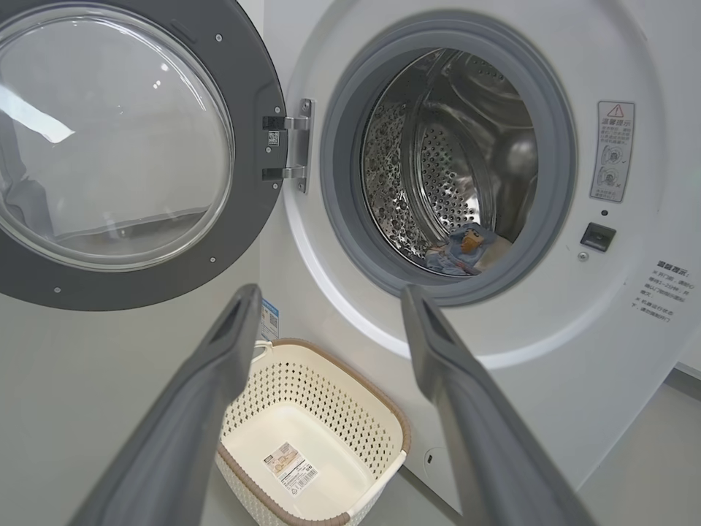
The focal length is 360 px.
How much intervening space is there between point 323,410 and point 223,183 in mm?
421

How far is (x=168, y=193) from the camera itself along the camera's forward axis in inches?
17.77

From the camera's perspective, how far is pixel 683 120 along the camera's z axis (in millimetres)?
280

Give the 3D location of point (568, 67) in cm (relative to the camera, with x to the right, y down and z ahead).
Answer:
(18.9, -17.0, 33.3)

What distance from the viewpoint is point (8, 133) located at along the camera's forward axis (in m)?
0.335

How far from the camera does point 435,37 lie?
401mm

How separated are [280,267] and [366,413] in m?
0.302

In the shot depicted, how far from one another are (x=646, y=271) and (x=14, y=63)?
0.613 meters

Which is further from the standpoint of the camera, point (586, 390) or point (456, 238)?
point (456, 238)

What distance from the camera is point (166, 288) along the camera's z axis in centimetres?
50.7

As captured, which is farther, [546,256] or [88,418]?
[88,418]

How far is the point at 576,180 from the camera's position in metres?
0.350

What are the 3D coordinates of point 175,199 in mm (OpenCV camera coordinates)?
(-233, -86, 459)

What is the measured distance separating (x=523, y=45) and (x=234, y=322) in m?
0.388

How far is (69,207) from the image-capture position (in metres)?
0.383

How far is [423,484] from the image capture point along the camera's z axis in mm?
575

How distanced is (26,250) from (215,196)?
237mm

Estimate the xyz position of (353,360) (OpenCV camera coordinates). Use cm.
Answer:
(0.3, 16.2, 58.1)

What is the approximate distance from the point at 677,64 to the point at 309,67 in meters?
0.401

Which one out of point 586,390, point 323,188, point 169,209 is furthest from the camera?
point 323,188

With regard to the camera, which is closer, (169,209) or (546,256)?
(546,256)

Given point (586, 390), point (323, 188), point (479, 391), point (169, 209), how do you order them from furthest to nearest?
point (323, 188) → point (169, 209) → point (586, 390) → point (479, 391)

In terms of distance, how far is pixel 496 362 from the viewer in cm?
41.9
